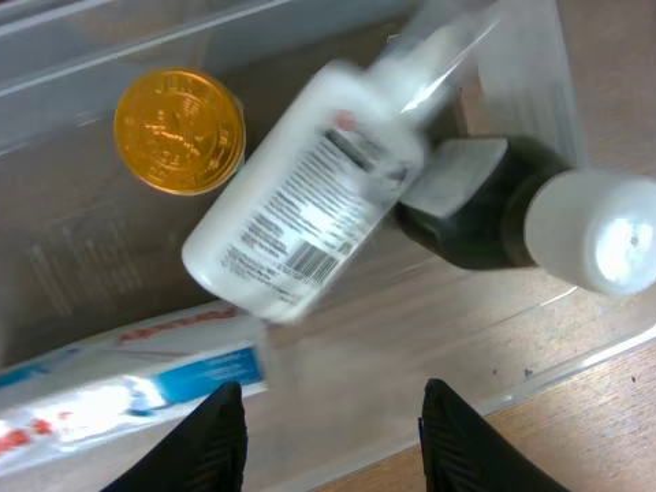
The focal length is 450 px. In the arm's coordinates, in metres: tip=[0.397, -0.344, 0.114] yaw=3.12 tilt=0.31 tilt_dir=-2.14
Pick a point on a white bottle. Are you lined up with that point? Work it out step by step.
White bottle: at (334, 164)
Where the gripper would land: (300, 292)
Offset right in the image ≈ 0.013 m
Offset up in the image ≈ 0.050 m
Image right, in the arm's axes = (cos(yaw), sin(yaw)) = (cos(3.12), sin(3.12)) = (-1.000, 0.022)
Image up, in the arm's axes = (-sin(yaw), cos(yaw)) = (-0.022, -1.000)
Move = offset right × image right + offset up × image up = 0.013 × (-1.000, 0.022) + 0.050 × (-0.022, -1.000) = (-0.014, -0.050) m
Target = tip + move = (0.397, -0.344) + (-0.014, -0.050) = (0.383, -0.394) m
Distance to move = √((-0.014)² + (-0.050)²) = 0.052 m
Lined up (within 0.02 m)? 0.052 ≥ 0.02, so no
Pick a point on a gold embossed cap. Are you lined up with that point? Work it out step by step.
Gold embossed cap: at (179, 127)
Where the gripper would land: (300, 292)
Offset right in the image ≈ -0.039 m
Offset up in the image ≈ 0.062 m
Image right, in the arm's axes = (cos(yaw), sin(yaw)) = (cos(3.12), sin(3.12)) = (-1.000, 0.022)
Image up, in the arm's axes = (-sin(yaw), cos(yaw)) = (-0.022, -1.000)
Move = offset right × image right + offset up × image up = -0.039 × (-1.000, 0.022) + 0.062 × (-0.022, -1.000) = (0.038, -0.063) m
Target = tip + move = (0.397, -0.344) + (0.038, -0.063) = (0.435, -0.407) m
Distance to move = √(0.038² + (-0.063)²) = 0.074 m
Lined up (within 0.02 m)? 0.074 ≥ 0.02, so no
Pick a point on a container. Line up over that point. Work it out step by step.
Container: at (40, 238)
Where the gripper would land: (300, 292)
Offset right in the image ≈ -0.108 m
Offset up in the image ≈ 0.019 m
Image right, in the arm's axes = (cos(yaw), sin(yaw)) = (cos(3.12), sin(3.12)) = (-1.000, 0.022)
Image up, in the arm's axes = (-sin(yaw), cos(yaw)) = (-0.022, -1.000)
Move = offset right × image right + offset up × image up = -0.108 × (-1.000, 0.022) + 0.019 × (-0.022, -1.000) = (0.108, -0.021) m
Target = tip + move = (0.397, -0.344) + (0.108, -0.021) = (0.505, -0.365) m
Distance to move = √(0.108² + (-0.021)²) = 0.110 m
Lined up before moving (within 0.02 m)? 0.110 ≥ 0.02, so no
